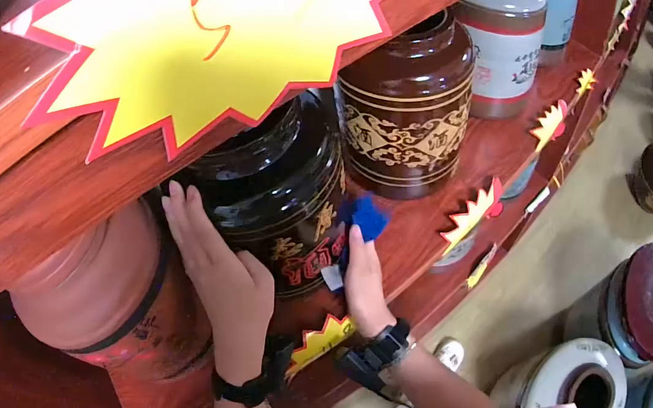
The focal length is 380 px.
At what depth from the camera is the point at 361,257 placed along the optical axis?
436 mm

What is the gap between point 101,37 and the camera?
0.08 m

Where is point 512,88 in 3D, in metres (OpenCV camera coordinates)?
(0.320, -0.180, 0.553)

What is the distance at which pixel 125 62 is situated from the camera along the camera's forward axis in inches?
3.57

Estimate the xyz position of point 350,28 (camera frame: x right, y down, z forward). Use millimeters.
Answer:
(12, -70, 142)

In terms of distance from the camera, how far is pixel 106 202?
12.8 centimetres

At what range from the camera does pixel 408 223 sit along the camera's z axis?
537 mm

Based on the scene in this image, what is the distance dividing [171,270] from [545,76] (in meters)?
0.87

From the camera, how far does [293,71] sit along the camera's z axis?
14.1cm

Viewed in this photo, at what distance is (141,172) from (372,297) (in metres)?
0.33

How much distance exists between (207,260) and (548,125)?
0.62m

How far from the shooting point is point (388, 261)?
50.8 centimetres

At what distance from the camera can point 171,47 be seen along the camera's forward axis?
0.10m

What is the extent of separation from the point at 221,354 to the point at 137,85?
30.6cm

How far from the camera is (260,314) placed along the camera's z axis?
0.33 meters

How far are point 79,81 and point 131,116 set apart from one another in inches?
0.92

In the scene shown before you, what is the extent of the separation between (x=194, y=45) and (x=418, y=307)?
1.03 m

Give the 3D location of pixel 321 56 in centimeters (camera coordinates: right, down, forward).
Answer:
(-0.1, -5.9, 14.5)
